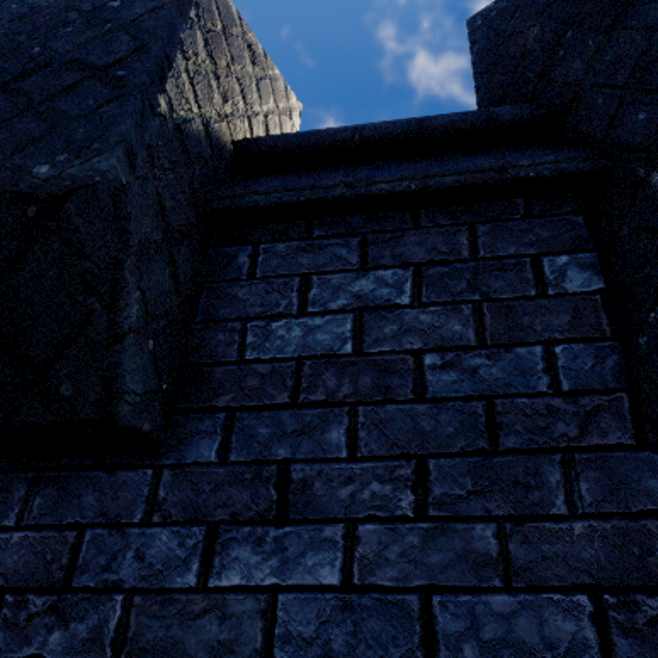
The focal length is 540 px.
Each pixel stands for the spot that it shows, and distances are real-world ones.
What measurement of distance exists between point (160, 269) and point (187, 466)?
575mm

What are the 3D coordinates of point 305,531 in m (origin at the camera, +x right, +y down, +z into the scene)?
(-0.05, 0.50, 1.48)

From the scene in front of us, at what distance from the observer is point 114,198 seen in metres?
1.53

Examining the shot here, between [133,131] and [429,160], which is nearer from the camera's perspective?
[133,131]

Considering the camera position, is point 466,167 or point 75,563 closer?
point 75,563

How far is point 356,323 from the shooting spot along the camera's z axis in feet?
5.59

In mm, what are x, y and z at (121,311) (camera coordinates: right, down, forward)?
(-546, -56, 1527)

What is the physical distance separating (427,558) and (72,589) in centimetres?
92

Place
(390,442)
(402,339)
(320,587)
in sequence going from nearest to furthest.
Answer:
(320,587) < (390,442) < (402,339)

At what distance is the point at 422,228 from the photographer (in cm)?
179

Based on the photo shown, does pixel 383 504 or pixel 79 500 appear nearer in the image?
pixel 383 504

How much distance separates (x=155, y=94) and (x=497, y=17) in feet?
5.59

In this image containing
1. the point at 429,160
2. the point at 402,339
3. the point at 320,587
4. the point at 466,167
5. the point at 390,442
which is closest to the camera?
the point at 320,587

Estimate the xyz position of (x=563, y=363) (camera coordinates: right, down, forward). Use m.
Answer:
(0.66, 0.09, 1.48)

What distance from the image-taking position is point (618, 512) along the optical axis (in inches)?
51.2

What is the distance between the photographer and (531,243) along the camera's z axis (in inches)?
65.5

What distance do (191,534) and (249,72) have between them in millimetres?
1934

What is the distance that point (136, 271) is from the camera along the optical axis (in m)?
1.57

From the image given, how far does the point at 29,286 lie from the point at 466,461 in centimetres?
127

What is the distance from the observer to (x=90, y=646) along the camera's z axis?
4.95 feet

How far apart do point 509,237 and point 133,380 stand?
1.19 m

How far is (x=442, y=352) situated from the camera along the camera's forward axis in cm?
159

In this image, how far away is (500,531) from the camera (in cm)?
136
